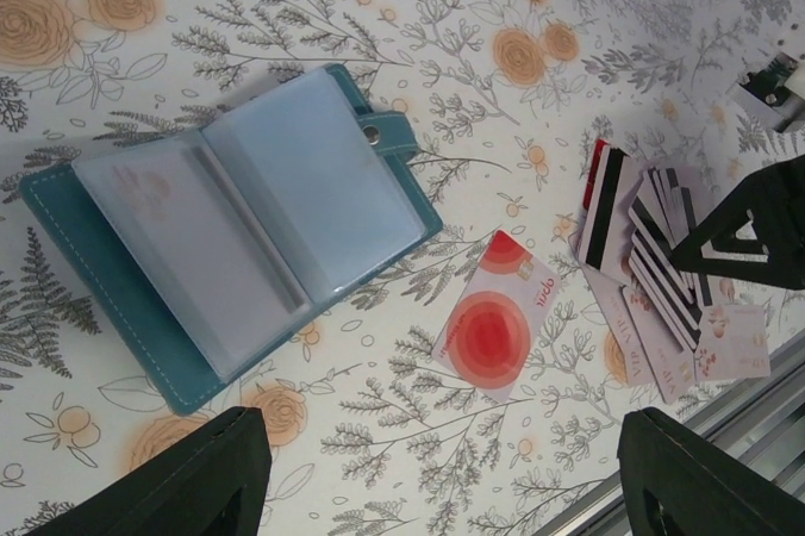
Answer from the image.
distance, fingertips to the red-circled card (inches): 8
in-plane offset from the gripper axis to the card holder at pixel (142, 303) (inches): left: 4 and down: 1
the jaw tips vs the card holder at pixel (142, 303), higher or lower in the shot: lower
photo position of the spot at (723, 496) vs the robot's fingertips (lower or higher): lower
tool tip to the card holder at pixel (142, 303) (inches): 6
